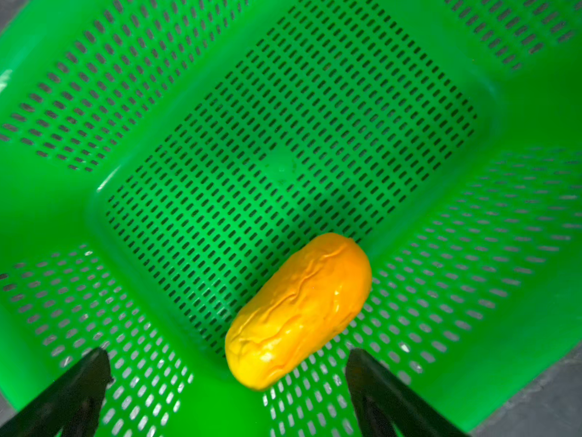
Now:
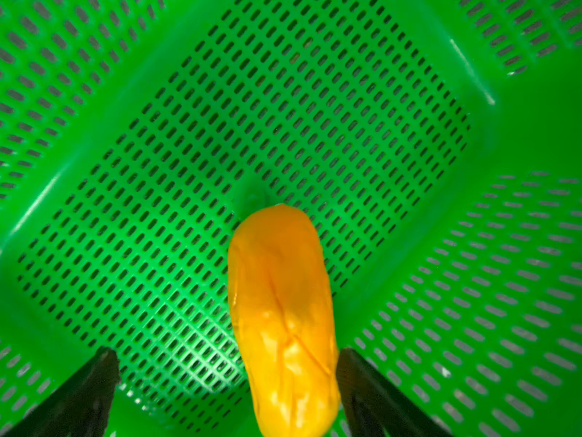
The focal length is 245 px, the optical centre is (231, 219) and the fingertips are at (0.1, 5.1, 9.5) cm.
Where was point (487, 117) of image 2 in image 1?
[493, 108]
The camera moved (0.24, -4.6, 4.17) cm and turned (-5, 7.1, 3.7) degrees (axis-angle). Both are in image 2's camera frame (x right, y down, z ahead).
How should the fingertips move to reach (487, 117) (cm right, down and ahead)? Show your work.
Same point in image 1: (493, 108)
Lens distortion: small
With the camera's turn undone = (493, 108) rotated by (5, -7.1, -3.7) degrees = (437, 81)
Parallax in x = 437 - 487 = -50 px
Pixels from centre = 437 - 231 = 206 px
Depth = (focal length * move right - pixels from centre * move ahead) / parallax = (245 * 0.24 - 206 * 4.17) / (-50) = (58.8 - 859.02) / (-50) = -800.22 / (-50) = 16.0 cm
Right of the camera ~ 16.8 cm
Down from the camera ~ -6.2 cm
Offset = (right, down, depth) - fingertips = (16.8, -6.2, 16.0) - (0.1, 5.1, 9.5) = (16.7, -11.3, 6.5) cm
Between the fingers? no
